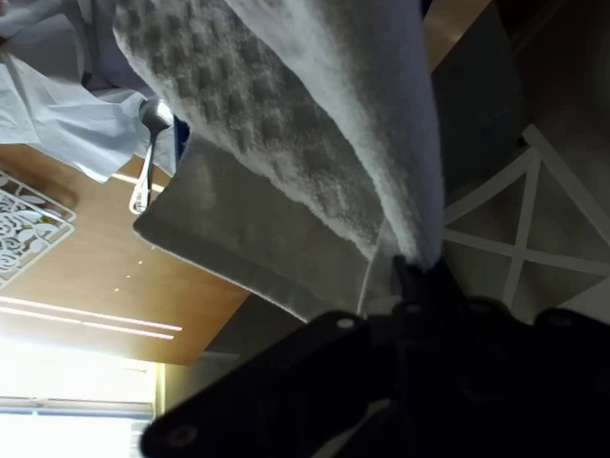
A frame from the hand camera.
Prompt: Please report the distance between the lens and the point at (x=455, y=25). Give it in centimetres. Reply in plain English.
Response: The range from the camera to the point at (x=455, y=25) is 54.2cm.

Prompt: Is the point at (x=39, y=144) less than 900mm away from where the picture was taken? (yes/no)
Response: Yes.

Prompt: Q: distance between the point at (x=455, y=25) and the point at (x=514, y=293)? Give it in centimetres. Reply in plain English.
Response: The point at (x=514, y=293) lies at a distance from the point at (x=455, y=25) of about 70.3cm.

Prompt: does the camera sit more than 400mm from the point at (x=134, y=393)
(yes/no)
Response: Yes.

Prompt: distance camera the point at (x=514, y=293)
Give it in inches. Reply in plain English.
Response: Seen from the camera, the point at (x=514, y=293) lies at a depth of 41.8in.

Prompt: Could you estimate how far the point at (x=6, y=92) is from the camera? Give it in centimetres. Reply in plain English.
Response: The camera sees the point at (x=6, y=92) at a depth of 48.0cm.

